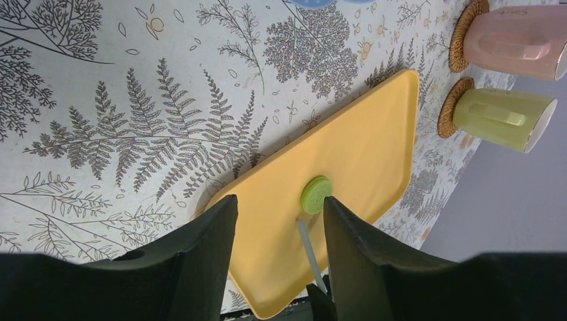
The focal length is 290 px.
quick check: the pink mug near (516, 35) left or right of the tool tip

Right.

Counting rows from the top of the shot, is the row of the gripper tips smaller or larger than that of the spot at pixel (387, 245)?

Smaller.

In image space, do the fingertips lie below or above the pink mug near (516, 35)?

Below.

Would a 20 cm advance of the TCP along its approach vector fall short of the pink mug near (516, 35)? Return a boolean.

True

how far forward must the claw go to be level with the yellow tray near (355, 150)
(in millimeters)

Around 153 mm.

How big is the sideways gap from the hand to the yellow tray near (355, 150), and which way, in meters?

Right by 0.087 m.

